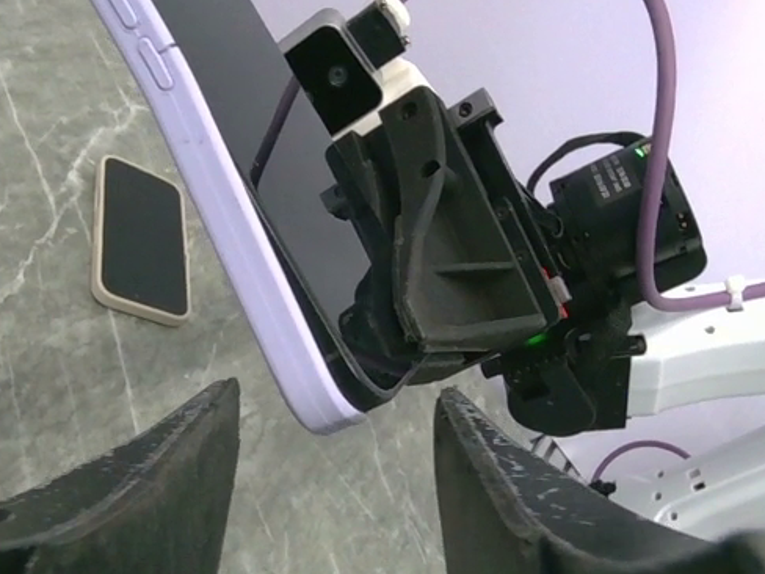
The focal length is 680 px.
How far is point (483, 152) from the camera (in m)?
0.27
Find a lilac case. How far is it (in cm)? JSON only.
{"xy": [199, 140], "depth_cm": 14.0}
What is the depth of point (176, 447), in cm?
10.3
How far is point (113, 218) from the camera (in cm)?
51.9
